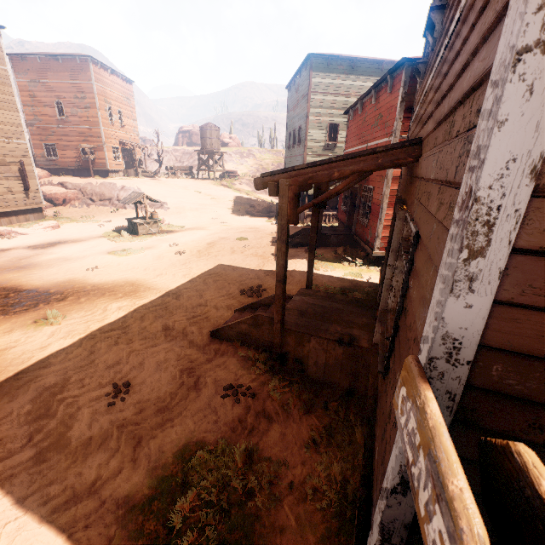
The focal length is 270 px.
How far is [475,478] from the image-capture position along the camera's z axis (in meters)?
1.39

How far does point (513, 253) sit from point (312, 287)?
7.68 m

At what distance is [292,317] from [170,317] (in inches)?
143

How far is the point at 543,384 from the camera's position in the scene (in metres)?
1.13

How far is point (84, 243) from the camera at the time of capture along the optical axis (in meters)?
14.1

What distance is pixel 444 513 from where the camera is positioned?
2.10 ft

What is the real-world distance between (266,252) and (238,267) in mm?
2539

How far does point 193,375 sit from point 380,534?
4.23 metres

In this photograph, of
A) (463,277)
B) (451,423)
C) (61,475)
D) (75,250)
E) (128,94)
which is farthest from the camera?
(128,94)

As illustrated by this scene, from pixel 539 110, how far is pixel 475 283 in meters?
0.60

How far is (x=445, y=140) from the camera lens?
1896 millimetres

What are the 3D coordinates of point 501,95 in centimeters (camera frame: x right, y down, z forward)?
(76, -59, 90)

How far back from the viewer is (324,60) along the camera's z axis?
18453 millimetres

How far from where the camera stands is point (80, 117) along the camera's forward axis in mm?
28281

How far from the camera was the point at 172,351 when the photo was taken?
19.8 feet

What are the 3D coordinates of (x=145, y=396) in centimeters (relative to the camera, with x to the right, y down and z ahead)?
(-225, 219, 481)

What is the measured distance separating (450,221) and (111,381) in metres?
5.92

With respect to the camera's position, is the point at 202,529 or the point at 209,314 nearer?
the point at 202,529

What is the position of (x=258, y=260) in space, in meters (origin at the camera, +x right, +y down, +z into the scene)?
(-0.63, -0.55, 12.21)

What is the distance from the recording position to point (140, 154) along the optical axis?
36469 millimetres

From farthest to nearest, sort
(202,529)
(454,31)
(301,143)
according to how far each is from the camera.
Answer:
(301,143) > (202,529) > (454,31)

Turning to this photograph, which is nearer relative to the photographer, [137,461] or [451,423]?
[451,423]

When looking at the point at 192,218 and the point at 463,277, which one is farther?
the point at 192,218
